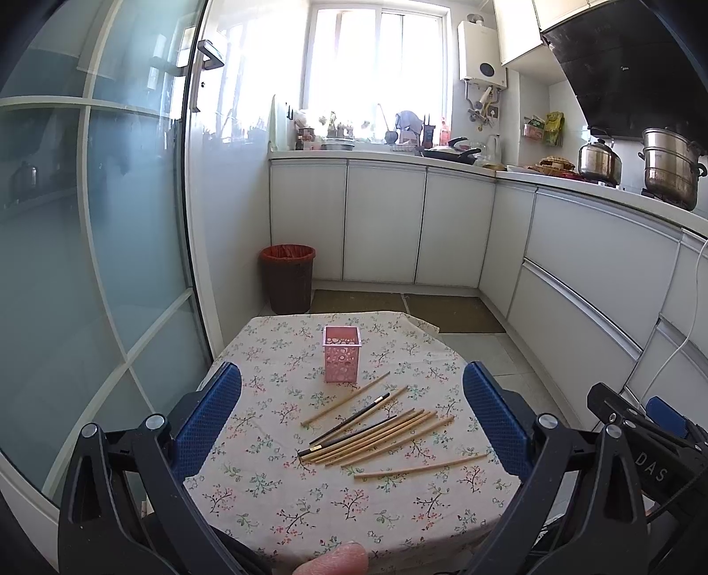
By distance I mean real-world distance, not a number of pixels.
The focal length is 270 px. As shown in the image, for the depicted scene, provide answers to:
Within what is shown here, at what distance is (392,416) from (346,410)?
0.09 metres

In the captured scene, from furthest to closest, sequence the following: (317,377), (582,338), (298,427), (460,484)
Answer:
1. (582,338)
2. (317,377)
3. (298,427)
4. (460,484)

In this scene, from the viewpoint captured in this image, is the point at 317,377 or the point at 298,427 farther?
the point at 317,377

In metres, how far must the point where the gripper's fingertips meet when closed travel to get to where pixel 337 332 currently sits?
0.46

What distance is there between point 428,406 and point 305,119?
6.072ft

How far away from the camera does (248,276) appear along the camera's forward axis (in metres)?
1.13

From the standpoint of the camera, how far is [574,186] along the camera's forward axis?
647mm

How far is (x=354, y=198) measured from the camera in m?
1.32

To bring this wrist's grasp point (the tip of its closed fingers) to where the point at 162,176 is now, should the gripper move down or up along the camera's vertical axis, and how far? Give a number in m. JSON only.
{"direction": "up", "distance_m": 0.240}

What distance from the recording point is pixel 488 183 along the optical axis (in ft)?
4.13

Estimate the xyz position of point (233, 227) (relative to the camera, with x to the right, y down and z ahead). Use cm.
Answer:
(-45.4, -23.4, 94.3)

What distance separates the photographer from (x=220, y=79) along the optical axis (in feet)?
1.97

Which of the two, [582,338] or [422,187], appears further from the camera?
[422,187]

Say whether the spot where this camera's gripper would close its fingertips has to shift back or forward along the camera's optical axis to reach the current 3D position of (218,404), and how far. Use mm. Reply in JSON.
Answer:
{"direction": "back", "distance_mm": 42}

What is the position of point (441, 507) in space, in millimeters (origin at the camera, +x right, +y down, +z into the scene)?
(131, 328, 297)

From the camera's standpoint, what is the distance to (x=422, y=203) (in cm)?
132.1

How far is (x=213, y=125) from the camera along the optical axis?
656 mm

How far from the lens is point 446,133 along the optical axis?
1.63 meters

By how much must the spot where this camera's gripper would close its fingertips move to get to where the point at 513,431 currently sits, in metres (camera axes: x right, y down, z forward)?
(0.052, 0.011, -0.063)

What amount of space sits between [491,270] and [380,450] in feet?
4.04

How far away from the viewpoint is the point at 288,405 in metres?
0.49

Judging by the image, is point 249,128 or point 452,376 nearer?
point 452,376

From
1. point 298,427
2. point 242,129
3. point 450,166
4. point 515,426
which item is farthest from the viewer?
point 450,166

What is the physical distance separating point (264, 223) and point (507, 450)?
1379mm

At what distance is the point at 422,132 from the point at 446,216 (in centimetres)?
69.2

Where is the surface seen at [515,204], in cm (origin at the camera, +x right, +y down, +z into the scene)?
(76.1, -40.2, 108.1)

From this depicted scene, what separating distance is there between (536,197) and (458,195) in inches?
17.89
